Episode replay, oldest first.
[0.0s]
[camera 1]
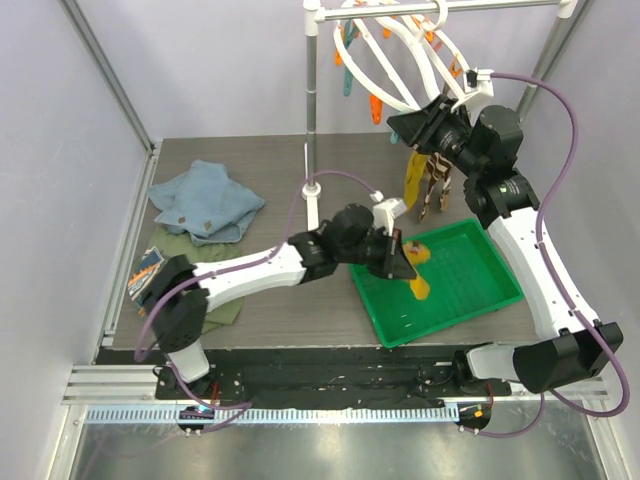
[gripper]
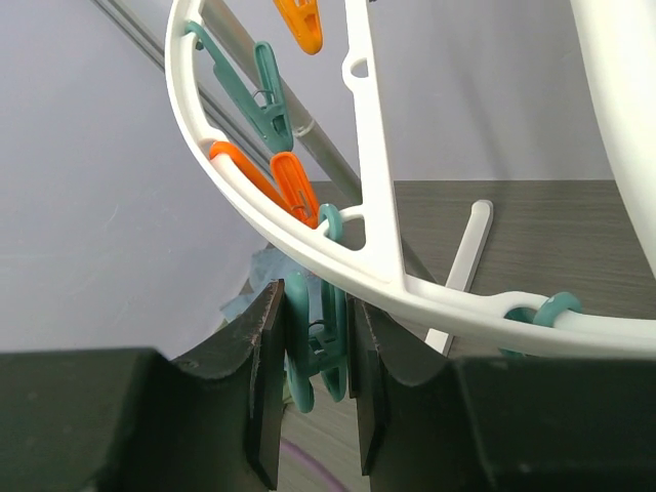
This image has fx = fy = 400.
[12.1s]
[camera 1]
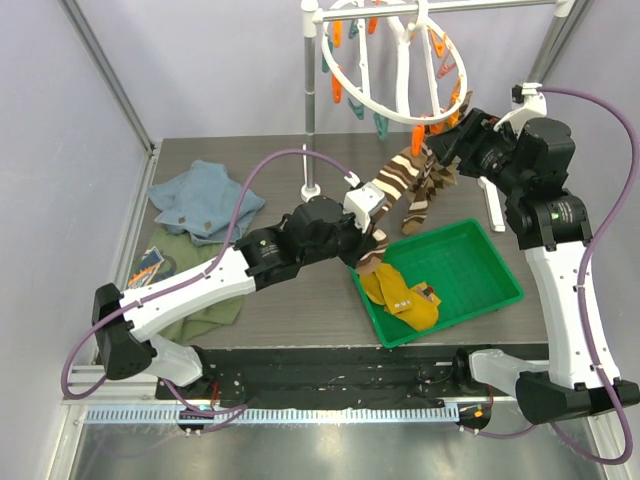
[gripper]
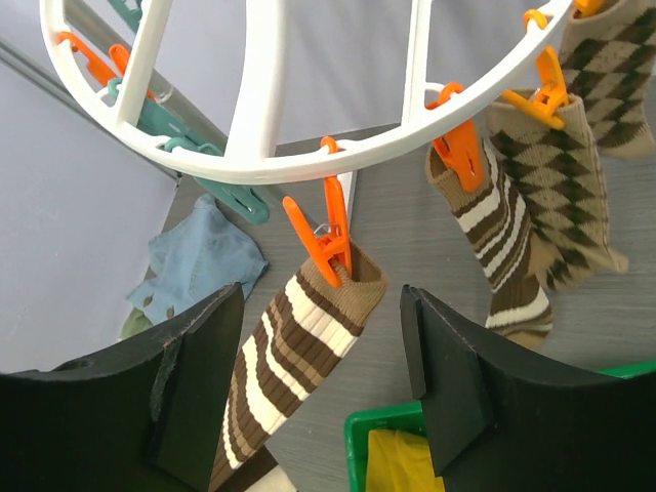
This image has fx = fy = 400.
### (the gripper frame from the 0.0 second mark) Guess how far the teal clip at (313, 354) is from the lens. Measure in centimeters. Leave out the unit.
12.9

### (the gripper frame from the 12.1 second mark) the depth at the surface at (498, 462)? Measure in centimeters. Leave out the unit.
7.1

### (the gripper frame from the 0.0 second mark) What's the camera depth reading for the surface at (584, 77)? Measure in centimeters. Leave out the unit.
44.6

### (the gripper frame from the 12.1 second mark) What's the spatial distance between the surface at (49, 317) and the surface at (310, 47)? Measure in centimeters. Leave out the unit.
72.2

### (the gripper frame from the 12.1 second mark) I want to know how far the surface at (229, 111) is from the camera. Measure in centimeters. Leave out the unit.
79.7

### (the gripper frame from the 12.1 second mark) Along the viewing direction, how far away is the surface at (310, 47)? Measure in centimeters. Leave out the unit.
60.9

